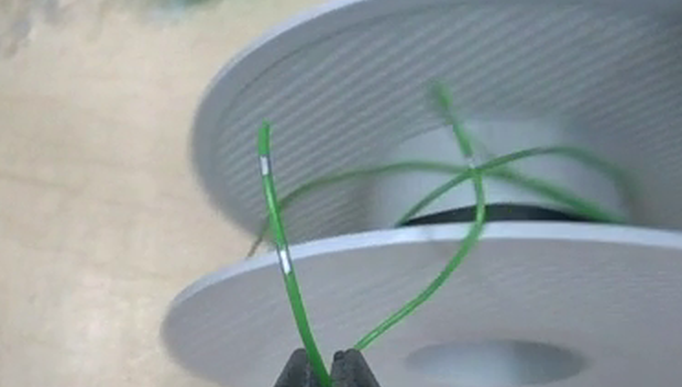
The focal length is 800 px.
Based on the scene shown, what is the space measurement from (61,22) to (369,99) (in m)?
0.28

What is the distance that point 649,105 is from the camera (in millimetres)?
216

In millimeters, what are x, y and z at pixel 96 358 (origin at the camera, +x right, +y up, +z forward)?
(-113, -76, 360)

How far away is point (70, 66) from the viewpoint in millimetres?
431

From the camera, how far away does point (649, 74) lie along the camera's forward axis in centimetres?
20.6

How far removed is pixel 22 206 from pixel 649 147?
299mm

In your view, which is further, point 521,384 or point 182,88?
point 182,88

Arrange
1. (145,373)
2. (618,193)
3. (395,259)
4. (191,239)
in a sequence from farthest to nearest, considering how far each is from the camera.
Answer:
(191,239) > (145,373) > (618,193) > (395,259)

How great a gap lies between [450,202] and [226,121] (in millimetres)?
68

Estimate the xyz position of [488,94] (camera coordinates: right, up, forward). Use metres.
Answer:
(0.039, 0.026, 0.216)

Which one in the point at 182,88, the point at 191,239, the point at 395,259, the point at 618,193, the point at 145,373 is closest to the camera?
the point at 395,259

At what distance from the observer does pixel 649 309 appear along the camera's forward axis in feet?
0.61

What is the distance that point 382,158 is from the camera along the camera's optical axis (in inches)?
9.24

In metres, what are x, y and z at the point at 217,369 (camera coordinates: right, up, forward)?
(-0.039, -0.055, 0.245)

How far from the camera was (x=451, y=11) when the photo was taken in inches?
7.64

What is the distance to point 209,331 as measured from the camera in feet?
0.72

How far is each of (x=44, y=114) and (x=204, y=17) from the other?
98 millimetres

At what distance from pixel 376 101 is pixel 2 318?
9.64 inches

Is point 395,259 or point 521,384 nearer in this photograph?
point 395,259

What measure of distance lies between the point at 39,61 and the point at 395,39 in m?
0.29

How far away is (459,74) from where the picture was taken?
21.0 cm

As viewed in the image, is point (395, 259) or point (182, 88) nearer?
point (395, 259)

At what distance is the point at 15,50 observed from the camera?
0.44m
